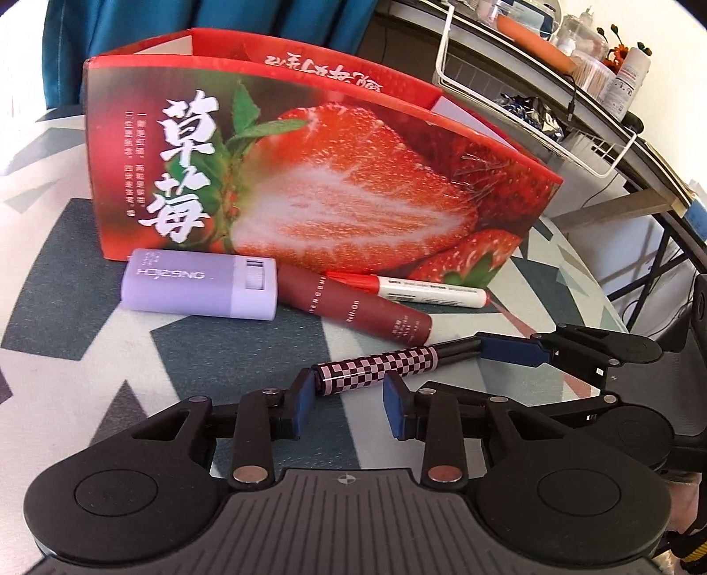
Would you mind estimating how wide the maroon tube is?
A grasp on the maroon tube requires a jaw opening of about 24 mm.

The maroon tube: how long?
The estimated length of the maroon tube is 100 mm.

closer to camera: the maroon tube or the red strawberry box?
Of the maroon tube and the red strawberry box, nearest the camera position is the red strawberry box.

Which of these is closer to the viewer: the lilac case or the red-and-white marker?
Comparing the lilac case and the red-and-white marker, the smaller distance from the camera belongs to the lilac case.

